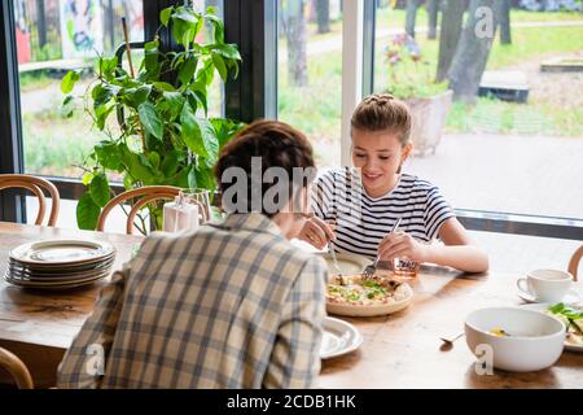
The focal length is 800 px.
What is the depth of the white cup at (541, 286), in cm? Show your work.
Edge pixels: (516, 283), (573, 283)
Physical size ≈ 13.0 cm
Apparent size = 573 - 516 = 57 px
Depth = focal length × physical size / apparent size = 800 × 13.0 / 57 = 182.5 cm
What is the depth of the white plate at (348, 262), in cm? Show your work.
Edge pixels: (324, 260), (370, 261)
Physical size ≈ 12.3 cm
Apparent size = √((370 - 324)² + (261 - 260)²) = 46 px
Depth = focal length × physical size / apparent size = 800 × 12.3 / 46 = 213.9 cm
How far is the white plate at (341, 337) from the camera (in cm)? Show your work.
Edge pixels: (329, 316), (329, 359)
Physical size ≈ 8.8 cm
Apparent size = 359 - 316 = 43 px
Depth = focal length × physical size / apparent size = 800 × 8.8 / 43 = 163.7 cm
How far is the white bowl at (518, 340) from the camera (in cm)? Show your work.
Edge pixels: (464, 336), (566, 336)
Physical size ≈ 18.8 cm
Apparent size = 566 - 464 = 102 px
Depth = focal length × physical size / apparent size = 800 × 18.8 / 102 = 147.5 cm
